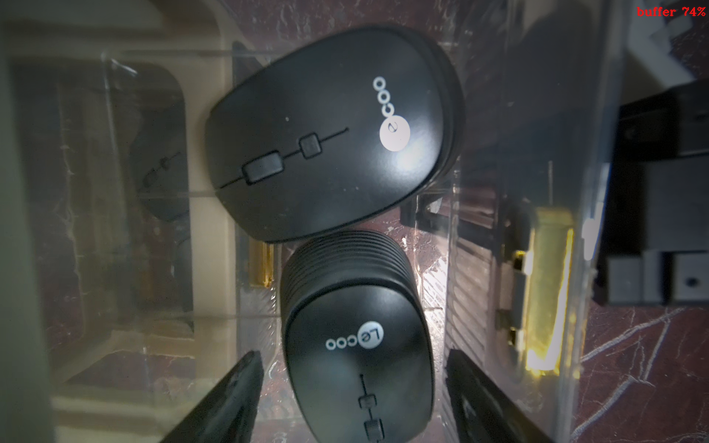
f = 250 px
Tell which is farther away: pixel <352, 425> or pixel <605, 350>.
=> pixel <605, 350>
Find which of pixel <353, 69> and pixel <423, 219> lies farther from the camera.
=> pixel <423, 219>
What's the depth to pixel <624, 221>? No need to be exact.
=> about 85 mm
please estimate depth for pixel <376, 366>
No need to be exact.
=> about 96 mm
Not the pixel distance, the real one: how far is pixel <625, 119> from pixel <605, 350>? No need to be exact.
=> about 210 mm
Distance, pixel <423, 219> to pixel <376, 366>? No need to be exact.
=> about 124 mm
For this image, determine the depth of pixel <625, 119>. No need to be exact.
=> about 90 mm
